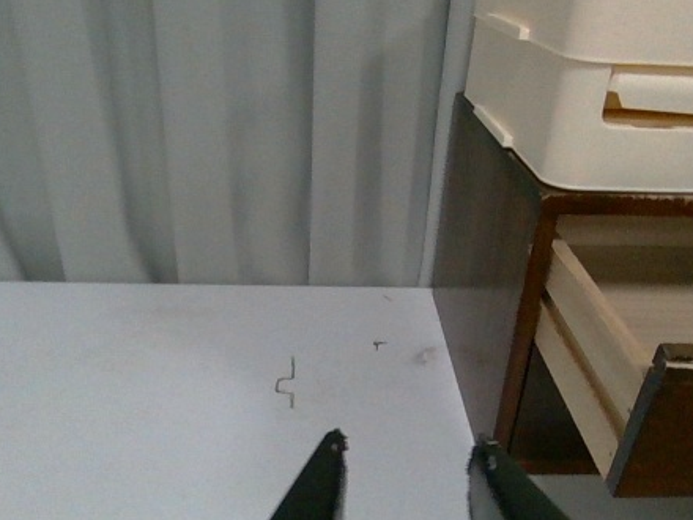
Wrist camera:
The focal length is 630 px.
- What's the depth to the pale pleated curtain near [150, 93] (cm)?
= 59.0
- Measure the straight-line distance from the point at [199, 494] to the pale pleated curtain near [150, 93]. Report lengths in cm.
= 36.5
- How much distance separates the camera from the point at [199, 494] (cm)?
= 42.2
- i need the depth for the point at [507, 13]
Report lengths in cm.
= 43.5
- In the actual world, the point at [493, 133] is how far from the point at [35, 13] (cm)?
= 39.5
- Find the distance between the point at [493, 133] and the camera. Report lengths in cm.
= 44.3
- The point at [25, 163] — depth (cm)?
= 61.6
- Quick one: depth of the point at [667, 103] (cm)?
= 33.3
